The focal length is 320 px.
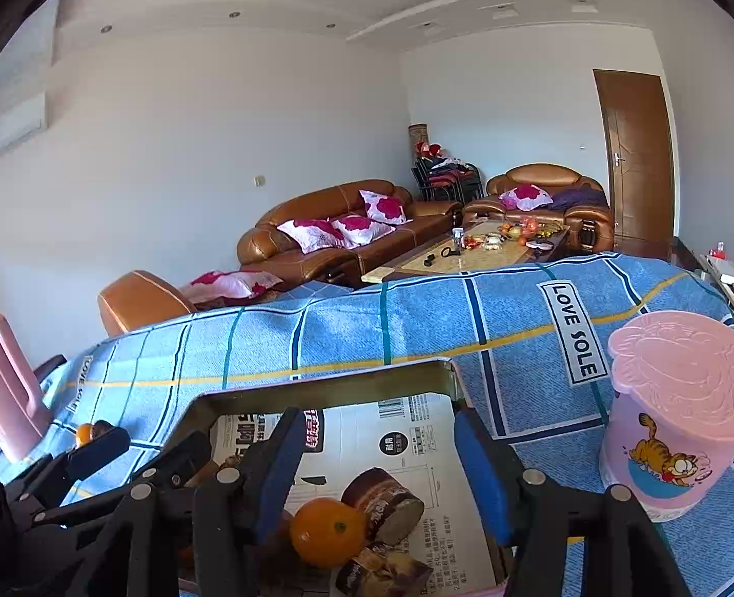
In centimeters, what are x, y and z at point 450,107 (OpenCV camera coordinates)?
(107.5, -257.8, 355.2)

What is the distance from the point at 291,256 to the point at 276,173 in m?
1.044

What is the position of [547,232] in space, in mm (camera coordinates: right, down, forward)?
(1084, -426, 1659)

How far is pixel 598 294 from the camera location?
221 millimetres

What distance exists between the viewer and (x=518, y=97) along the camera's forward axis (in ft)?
9.752

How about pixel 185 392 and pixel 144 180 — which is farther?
pixel 144 180

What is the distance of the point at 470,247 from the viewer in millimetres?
1622

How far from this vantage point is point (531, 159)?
10.541ft

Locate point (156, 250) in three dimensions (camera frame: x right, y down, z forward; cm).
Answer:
(-155.2, -39.8, 193.0)

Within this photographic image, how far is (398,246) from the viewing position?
2.420 meters

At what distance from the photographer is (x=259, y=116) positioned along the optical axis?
2397 mm

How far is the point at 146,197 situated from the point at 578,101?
441.4 cm

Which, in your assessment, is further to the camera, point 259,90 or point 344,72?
point 344,72

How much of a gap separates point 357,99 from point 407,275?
291.1 centimetres

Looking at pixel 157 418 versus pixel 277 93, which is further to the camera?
pixel 277 93

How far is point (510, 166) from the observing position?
341.5 cm

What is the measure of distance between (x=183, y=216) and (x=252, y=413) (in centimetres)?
237.7

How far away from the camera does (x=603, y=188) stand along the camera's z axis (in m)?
2.787

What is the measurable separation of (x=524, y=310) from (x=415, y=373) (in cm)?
10.5

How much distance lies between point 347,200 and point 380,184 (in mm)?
573

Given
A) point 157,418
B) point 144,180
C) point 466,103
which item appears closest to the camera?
point 157,418

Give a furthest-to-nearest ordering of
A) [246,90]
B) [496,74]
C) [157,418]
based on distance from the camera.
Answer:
[496,74]
[246,90]
[157,418]

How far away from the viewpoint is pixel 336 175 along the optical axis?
312.9 centimetres
